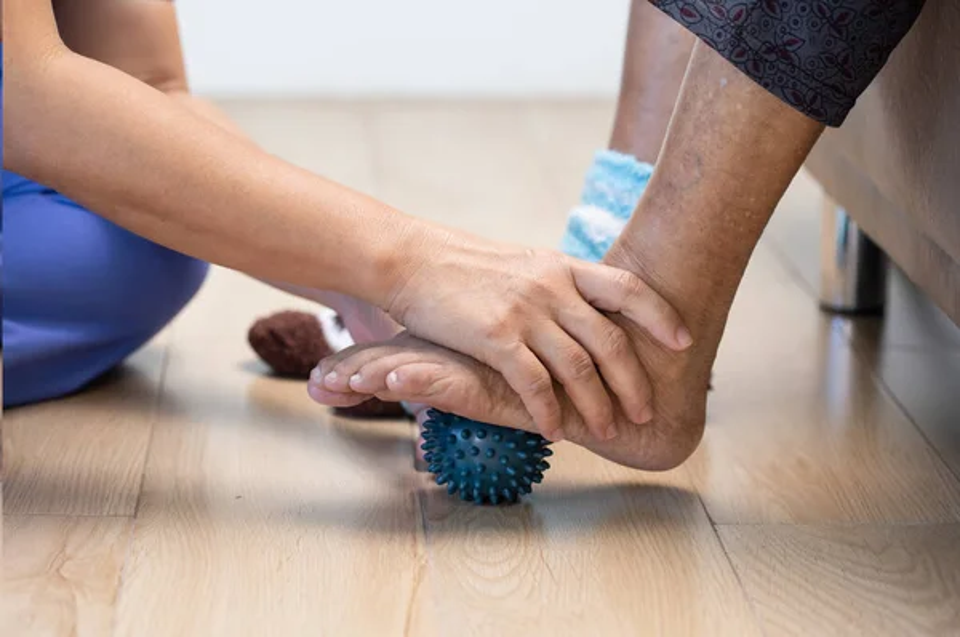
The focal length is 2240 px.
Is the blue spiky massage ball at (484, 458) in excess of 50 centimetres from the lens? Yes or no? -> yes
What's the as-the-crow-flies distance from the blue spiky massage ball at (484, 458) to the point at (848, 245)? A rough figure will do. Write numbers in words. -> fifty-one centimetres
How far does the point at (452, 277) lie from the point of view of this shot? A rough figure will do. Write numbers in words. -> one hundred twenty-nine centimetres
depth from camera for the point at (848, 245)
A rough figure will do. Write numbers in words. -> one hundred seventy centimetres
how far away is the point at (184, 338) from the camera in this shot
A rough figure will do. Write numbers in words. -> one hundred sixty-five centimetres
